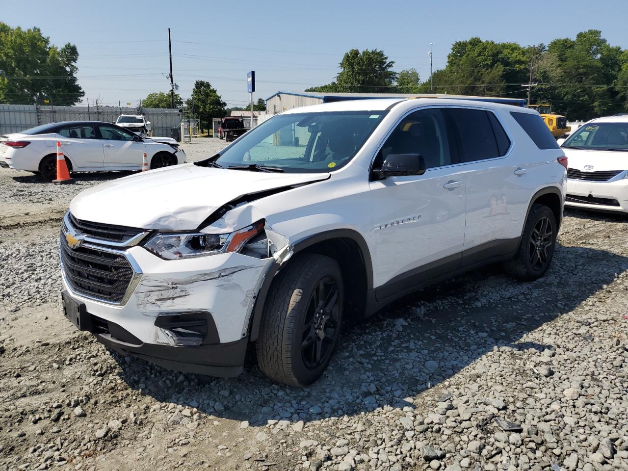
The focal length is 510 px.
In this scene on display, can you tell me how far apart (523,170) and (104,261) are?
3991 millimetres

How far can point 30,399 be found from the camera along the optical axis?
318 cm

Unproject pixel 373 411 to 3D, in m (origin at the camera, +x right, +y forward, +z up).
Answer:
(0.36, 3.12, -1.08)

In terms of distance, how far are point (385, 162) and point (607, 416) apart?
2106 mm

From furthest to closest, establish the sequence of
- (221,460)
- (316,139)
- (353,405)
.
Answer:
1. (316,139)
2. (353,405)
3. (221,460)

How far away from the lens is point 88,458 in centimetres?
268

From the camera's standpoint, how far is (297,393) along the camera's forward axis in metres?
3.29

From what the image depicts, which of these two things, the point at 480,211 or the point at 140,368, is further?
the point at 480,211

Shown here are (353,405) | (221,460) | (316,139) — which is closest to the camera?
(221,460)

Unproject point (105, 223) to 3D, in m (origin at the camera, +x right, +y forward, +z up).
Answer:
(-1.22, 2.96, 0.07)

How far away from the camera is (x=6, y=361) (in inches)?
142

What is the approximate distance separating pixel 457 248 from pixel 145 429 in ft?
9.29

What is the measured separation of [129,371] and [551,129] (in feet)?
147

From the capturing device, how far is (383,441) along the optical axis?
284 cm

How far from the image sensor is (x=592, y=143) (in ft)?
32.6

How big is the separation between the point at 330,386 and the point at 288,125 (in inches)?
90.8

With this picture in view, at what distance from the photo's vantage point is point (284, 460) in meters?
2.67

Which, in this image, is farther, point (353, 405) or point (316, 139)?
point (316, 139)

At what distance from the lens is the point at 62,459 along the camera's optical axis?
2.67 meters

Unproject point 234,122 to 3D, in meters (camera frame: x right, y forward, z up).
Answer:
(-7.01, 44.97, 10.01)

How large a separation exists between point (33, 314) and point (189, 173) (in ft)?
6.65

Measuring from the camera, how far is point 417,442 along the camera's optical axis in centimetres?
283

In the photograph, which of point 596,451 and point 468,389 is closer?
point 596,451
